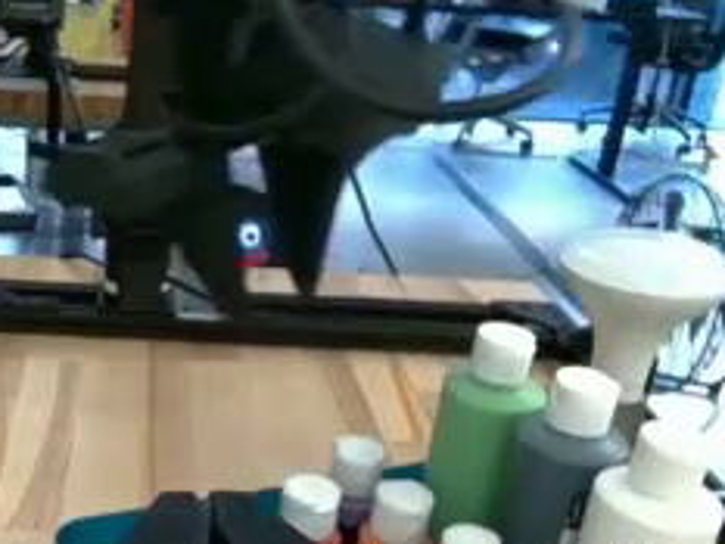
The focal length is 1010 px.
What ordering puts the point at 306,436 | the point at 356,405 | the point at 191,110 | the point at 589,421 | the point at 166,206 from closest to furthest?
the point at 166,206 → the point at 191,110 → the point at 589,421 → the point at 306,436 → the point at 356,405

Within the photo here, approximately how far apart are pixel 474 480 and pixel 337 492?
0.073 metres

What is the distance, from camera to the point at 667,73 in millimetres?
4830

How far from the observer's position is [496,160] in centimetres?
478.7

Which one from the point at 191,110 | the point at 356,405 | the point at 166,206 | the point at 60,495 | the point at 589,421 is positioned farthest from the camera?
the point at 356,405

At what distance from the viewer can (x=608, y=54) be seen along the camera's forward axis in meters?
4.735

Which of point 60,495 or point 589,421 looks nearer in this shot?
point 589,421

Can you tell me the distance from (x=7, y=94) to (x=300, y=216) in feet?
4.401

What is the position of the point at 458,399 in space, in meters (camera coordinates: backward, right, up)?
(-0.500, 0.043, -0.061)

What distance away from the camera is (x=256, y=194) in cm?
41.1

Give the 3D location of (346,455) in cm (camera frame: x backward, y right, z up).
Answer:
(-50.6, -0.9, -9.1)

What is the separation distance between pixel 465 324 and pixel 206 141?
22.00 inches

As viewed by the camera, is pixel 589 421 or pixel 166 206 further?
pixel 589 421

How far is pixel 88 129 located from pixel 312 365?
1.056 m

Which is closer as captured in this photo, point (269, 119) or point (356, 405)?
point (269, 119)

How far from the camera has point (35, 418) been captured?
2.237 feet

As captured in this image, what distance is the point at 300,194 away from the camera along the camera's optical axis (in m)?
0.464

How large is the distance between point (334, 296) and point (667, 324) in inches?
13.98

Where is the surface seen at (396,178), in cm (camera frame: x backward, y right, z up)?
(-425.6, 11.3, 36.8)

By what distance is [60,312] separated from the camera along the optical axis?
2.658 ft

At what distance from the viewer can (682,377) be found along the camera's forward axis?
283.0 centimetres

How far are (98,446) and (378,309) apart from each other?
33.2cm

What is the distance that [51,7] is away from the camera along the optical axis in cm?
166.7
